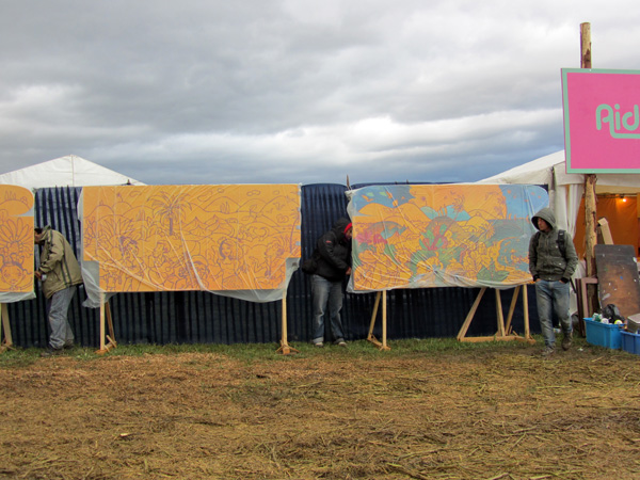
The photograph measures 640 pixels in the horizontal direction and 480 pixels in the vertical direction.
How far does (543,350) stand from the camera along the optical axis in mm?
7086

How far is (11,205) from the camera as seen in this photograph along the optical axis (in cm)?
748

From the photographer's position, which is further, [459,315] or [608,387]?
[459,315]

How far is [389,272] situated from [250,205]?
231 centimetres

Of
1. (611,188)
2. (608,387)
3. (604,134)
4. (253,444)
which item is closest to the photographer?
(253,444)

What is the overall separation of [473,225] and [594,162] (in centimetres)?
240

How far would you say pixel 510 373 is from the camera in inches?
240

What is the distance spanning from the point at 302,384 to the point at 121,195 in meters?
3.95

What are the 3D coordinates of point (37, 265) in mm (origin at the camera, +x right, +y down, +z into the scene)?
(-4416, 392, 7953)

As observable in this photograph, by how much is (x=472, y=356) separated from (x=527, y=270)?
6.02ft

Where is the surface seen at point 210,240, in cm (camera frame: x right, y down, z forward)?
(-161, 1, 749)

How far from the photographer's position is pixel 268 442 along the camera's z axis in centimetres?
406

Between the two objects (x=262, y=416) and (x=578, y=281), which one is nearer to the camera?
(x=262, y=416)

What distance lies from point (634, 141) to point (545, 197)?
1880 millimetres

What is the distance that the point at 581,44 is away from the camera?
327 inches

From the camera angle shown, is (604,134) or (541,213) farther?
(604,134)

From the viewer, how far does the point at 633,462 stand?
3.62 meters

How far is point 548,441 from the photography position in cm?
402

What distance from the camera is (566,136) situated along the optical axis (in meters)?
8.14

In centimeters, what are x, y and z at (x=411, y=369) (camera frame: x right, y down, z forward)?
(114, 162, 635)

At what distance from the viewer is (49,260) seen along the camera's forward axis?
7297 mm

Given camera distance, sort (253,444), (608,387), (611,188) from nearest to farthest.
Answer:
(253,444) < (608,387) < (611,188)

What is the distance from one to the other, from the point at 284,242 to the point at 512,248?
355 centimetres
